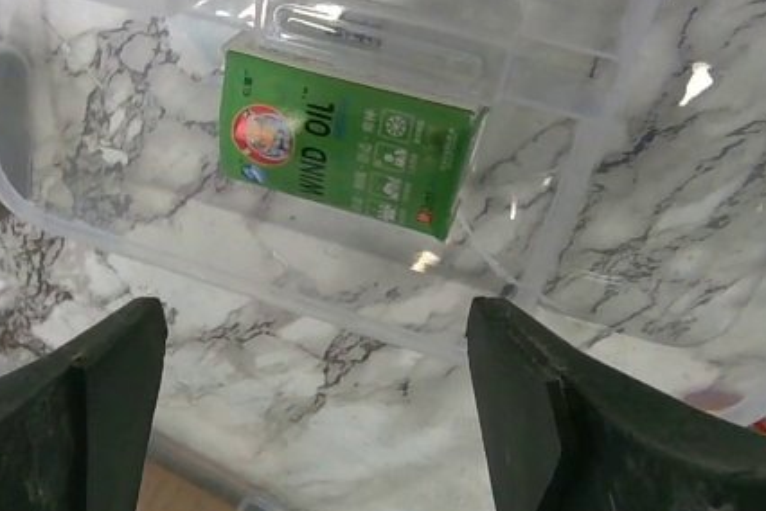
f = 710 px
the green box seen at <358, 148> camera range	15.2 cm
sideways alignment to the green box seen at <358, 148>	right 0.9 cm
